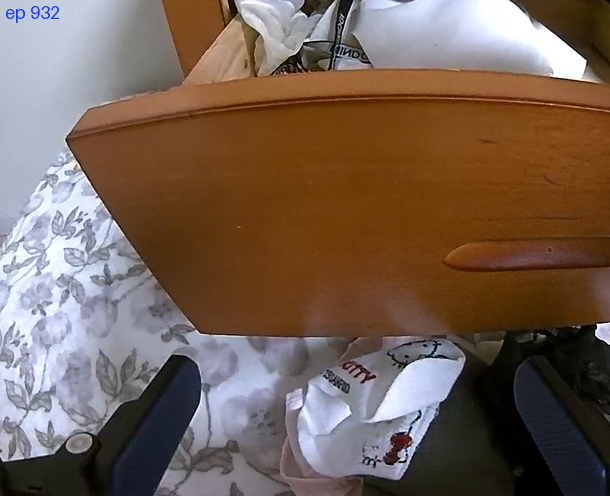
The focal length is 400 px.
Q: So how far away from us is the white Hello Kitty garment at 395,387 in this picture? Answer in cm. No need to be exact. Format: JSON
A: {"result_cm": 21}
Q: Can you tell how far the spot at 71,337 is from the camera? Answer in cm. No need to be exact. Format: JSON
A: {"result_cm": 39}
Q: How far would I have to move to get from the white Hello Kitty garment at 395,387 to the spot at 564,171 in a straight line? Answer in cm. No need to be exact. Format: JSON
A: {"result_cm": 15}
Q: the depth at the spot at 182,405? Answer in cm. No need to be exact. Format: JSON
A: {"result_cm": 10}
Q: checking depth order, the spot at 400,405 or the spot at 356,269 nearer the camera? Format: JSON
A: {"result": "spot at 356,269"}
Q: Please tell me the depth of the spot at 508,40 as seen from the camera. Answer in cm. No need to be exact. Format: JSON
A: {"result_cm": 24}
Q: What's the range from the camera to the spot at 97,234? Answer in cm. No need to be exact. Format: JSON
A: {"result_cm": 48}
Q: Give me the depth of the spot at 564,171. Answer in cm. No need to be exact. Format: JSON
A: {"result_cm": 11}
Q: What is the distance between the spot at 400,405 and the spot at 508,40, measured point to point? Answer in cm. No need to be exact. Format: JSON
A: {"result_cm": 27}
